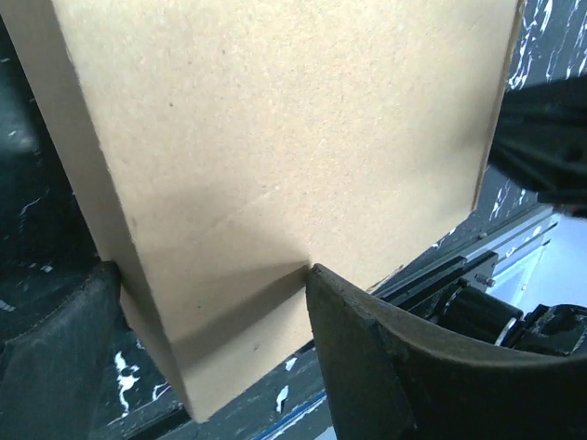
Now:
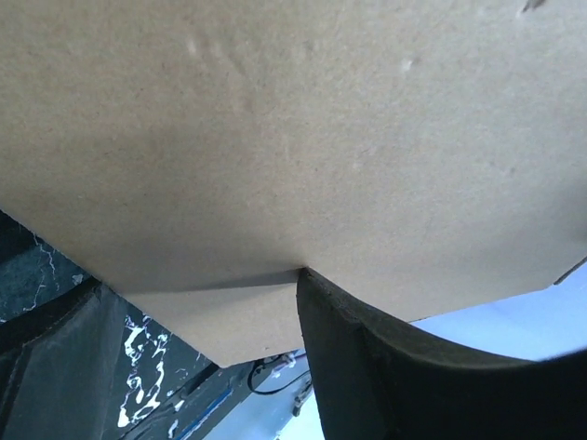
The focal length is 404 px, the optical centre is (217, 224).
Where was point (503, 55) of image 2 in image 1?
out of view
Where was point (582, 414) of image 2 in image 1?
on the gripper
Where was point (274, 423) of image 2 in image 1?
out of view
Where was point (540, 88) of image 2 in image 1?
out of view
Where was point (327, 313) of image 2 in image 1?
on the gripper
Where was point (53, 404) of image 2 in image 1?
on the gripper
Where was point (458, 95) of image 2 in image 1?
out of view
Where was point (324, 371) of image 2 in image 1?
on the gripper
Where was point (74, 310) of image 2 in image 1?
on the gripper
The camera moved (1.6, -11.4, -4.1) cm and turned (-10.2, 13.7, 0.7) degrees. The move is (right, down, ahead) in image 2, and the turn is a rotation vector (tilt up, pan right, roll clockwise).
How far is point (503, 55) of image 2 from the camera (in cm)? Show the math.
In image 1: out of view, so can't triangulate
Depth by eye ~ 8.3 cm
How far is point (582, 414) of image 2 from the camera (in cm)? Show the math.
In image 1: it moves with the camera, so can't triangulate
Depth by eye ~ 3.7 cm
